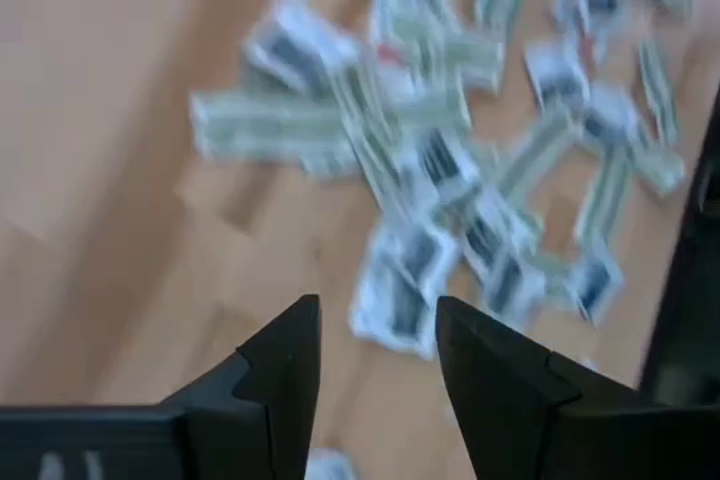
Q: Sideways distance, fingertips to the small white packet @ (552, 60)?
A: 0.145 m to the right
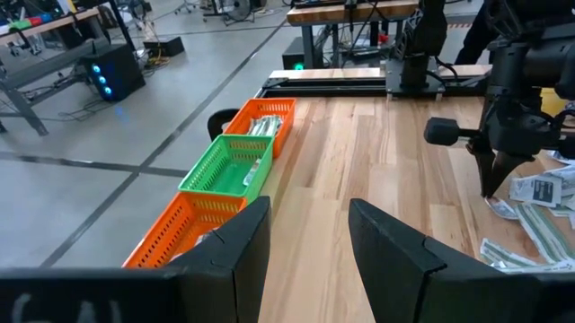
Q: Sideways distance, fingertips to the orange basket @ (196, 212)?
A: 0.154 m to the left
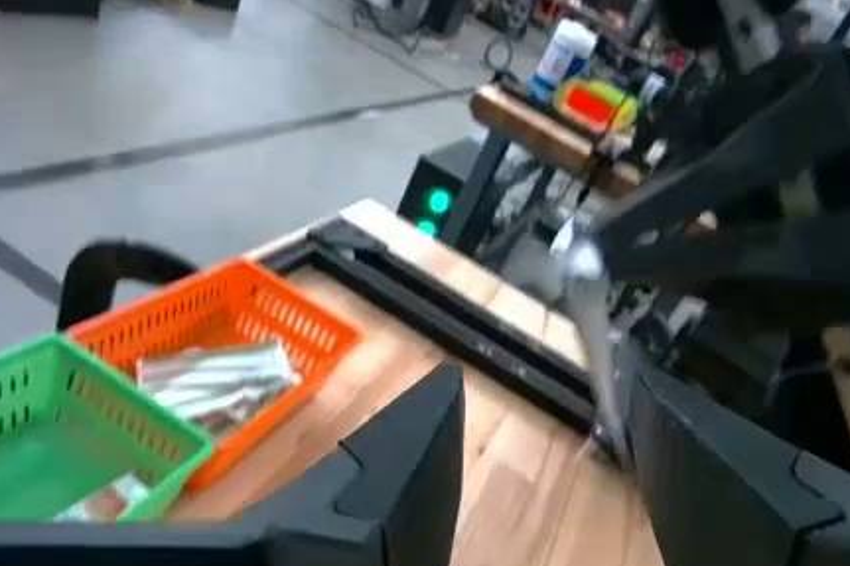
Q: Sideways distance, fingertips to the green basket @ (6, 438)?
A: 0.269 m to the left
